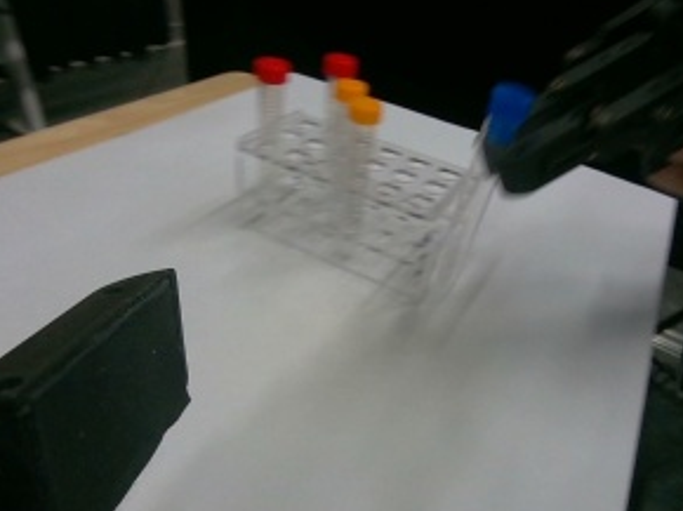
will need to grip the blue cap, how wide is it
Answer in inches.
0.7 inches
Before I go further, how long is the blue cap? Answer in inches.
1.0 inches
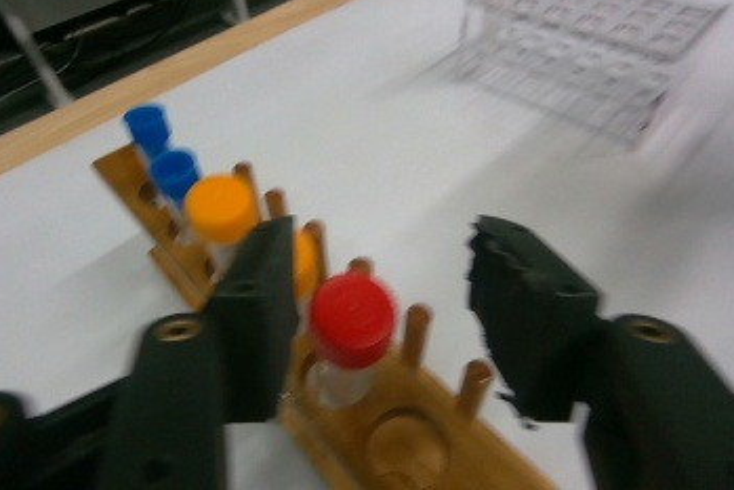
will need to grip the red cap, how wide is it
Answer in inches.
0.7 inches
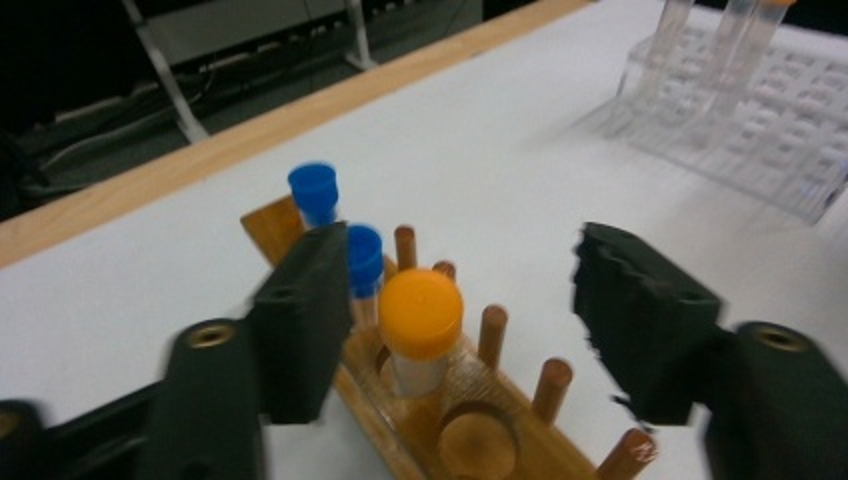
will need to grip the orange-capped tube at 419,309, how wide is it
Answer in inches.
0.7 inches
